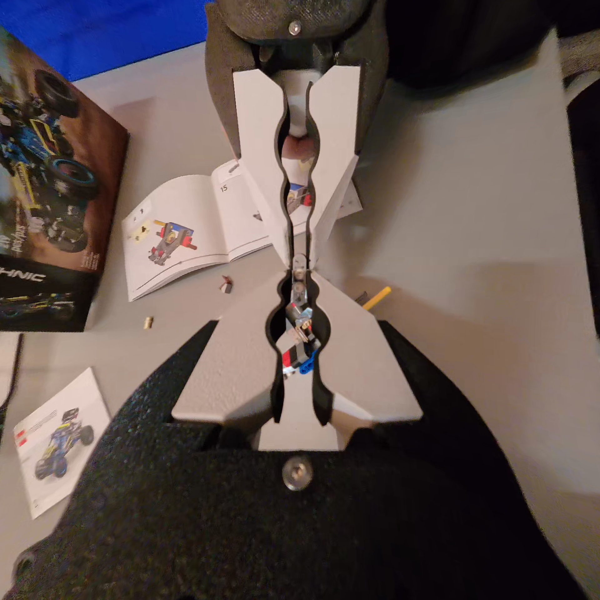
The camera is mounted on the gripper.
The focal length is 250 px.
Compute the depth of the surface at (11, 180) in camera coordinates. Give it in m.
0.22 meters

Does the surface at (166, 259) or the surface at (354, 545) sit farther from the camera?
The surface at (166, 259)

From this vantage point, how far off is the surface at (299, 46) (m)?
0.13 meters

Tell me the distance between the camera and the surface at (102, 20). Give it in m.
0.29 meters

